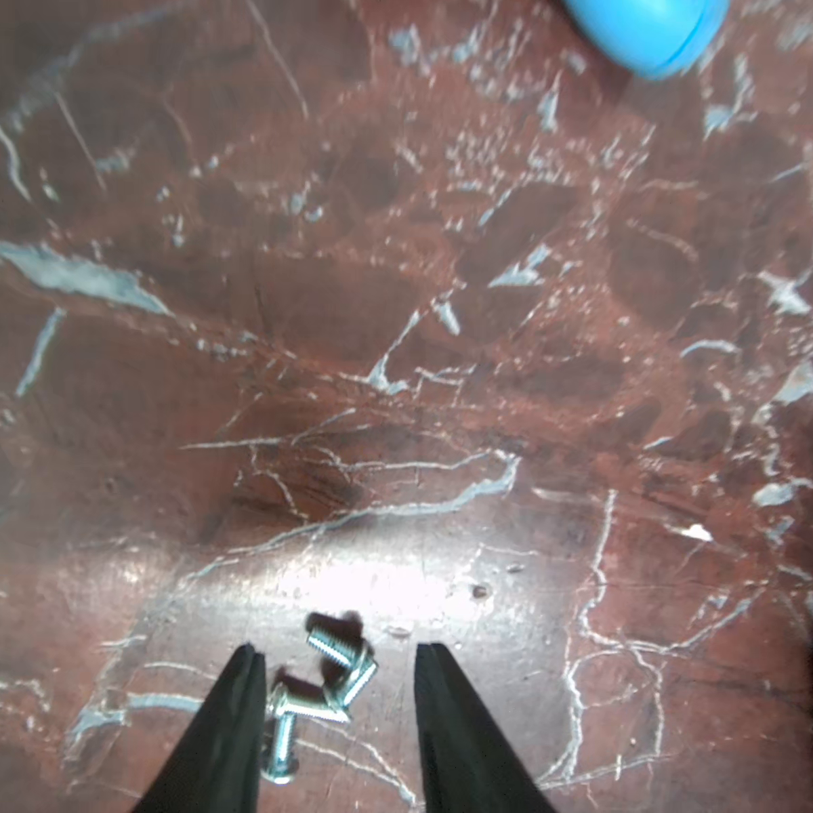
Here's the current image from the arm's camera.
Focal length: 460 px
Would the tool's pointing direction hit within 4cm of the screw at (279, 769)? Yes or no?
Answer:
No
